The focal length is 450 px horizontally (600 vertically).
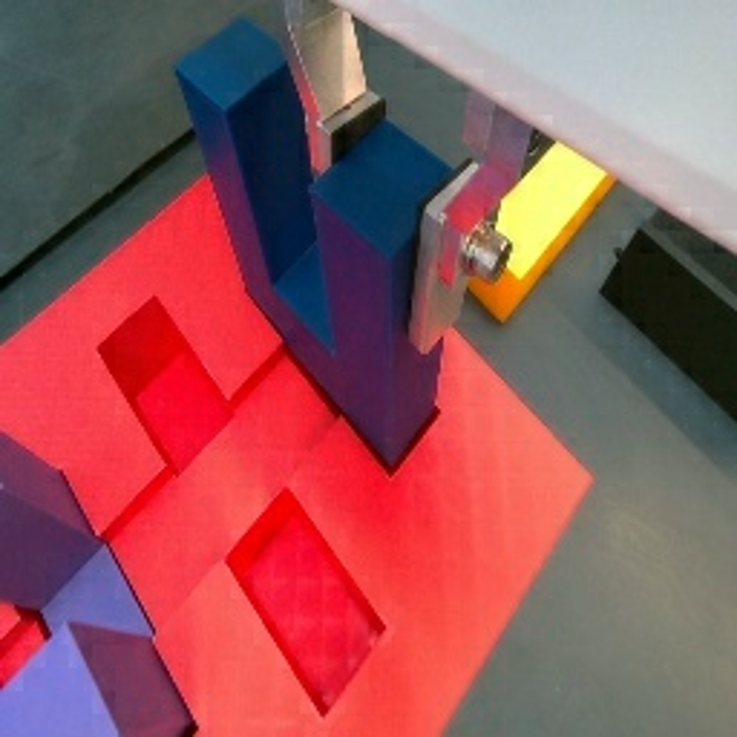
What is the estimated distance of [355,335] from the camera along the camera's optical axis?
0.155m

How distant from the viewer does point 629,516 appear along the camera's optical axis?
0.246 metres

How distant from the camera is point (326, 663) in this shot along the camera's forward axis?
211 millimetres

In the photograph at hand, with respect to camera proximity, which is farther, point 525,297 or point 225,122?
point 525,297

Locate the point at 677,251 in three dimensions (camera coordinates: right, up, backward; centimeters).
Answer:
(17.7, 5.0, -24.9)

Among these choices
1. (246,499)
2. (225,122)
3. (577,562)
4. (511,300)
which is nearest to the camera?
(225,122)

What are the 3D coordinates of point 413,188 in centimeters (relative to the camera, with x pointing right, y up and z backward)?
(1.5, 3.8, -12.4)

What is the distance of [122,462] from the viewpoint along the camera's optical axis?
0.651 ft

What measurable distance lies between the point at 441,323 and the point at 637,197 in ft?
0.909

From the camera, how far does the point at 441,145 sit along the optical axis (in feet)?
1.126

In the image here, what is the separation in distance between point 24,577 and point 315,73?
6.71 inches

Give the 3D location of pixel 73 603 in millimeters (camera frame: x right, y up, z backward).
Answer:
(-120, -73, -187)

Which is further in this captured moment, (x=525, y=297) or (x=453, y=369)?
(x=525, y=297)

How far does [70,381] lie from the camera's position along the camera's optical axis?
0.693 feet

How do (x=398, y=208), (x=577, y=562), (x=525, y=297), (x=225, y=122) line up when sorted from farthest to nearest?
(x=525, y=297), (x=577, y=562), (x=225, y=122), (x=398, y=208)

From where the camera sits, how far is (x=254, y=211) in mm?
170

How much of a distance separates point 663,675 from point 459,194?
22.0 centimetres

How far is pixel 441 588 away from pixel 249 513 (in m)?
0.087

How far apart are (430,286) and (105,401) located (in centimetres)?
16.6

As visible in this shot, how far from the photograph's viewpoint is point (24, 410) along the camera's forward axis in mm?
206

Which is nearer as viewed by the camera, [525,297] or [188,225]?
[188,225]

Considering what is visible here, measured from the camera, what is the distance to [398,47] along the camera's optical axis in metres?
0.384
